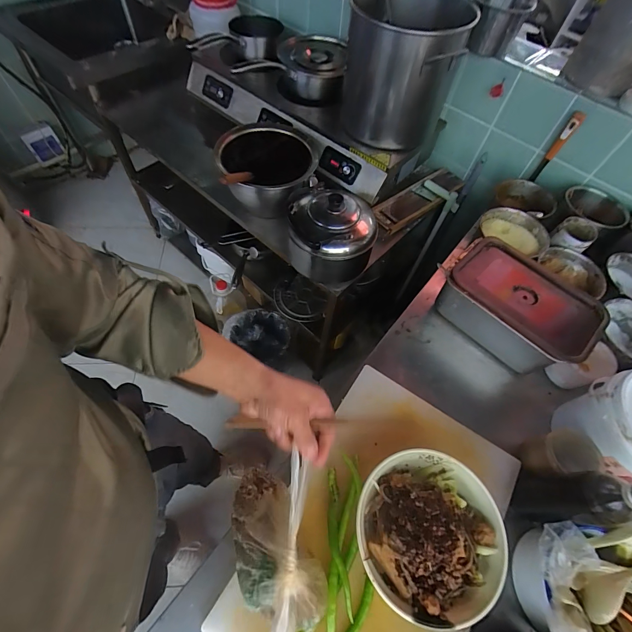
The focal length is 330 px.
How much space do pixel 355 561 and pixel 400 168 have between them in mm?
917

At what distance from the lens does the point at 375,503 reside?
0.505 meters

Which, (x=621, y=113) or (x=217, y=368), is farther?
(x=621, y=113)

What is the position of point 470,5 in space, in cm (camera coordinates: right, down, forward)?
(32.1, -64.5, 69.2)

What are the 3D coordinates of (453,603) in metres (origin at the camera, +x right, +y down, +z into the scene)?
(0.183, 0.383, 0.443)

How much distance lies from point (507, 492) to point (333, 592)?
33.9 cm

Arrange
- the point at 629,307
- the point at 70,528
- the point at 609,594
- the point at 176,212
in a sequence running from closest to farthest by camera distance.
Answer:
the point at 70,528 < the point at 609,594 < the point at 629,307 < the point at 176,212

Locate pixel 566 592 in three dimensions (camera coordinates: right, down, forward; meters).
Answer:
(0.331, 0.366, 0.441)

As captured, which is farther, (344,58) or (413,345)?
(344,58)

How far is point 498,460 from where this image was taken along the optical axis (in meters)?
0.597

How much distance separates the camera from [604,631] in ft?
1.411

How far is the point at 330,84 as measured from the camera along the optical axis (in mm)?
950

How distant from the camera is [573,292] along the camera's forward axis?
0.648 m

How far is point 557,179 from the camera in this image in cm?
86.6

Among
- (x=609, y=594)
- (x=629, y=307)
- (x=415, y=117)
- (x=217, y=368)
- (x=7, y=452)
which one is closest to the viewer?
(x=7, y=452)

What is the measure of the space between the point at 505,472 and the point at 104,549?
60.7 centimetres

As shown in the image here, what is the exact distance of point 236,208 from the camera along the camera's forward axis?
101.7cm

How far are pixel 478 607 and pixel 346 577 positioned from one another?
0.581ft

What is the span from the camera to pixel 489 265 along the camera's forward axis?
2.203ft

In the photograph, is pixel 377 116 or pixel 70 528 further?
pixel 377 116

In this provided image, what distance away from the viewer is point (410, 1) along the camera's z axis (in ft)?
2.409

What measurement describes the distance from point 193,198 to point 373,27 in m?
0.783

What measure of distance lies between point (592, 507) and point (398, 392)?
316 mm
